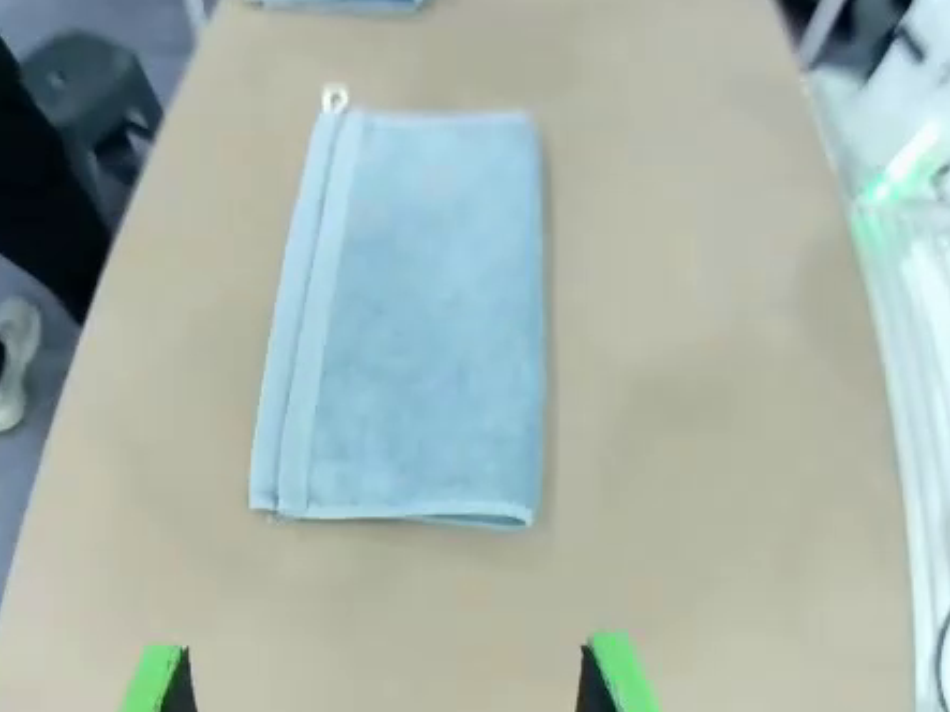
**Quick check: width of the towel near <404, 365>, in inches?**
about 7.2 inches

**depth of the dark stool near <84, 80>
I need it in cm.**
about 124.4 centimetres

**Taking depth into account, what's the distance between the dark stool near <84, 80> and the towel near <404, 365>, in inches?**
about 44.4 inches

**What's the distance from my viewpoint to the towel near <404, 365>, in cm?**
about 50.2 centimetres

